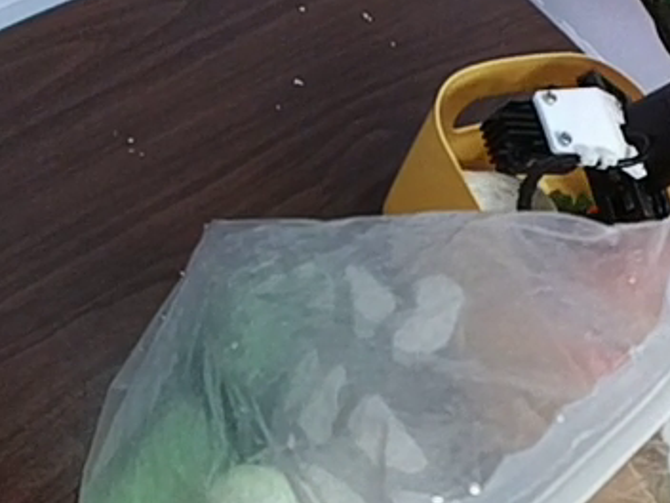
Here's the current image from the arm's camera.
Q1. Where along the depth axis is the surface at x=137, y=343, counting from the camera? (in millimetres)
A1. 340

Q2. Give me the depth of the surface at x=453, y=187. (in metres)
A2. 0.319

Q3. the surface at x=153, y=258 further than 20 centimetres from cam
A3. yes

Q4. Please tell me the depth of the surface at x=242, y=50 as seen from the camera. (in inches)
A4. 18.4

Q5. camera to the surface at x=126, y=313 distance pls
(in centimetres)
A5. 35.0

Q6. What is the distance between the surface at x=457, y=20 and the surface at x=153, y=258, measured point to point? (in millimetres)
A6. 375

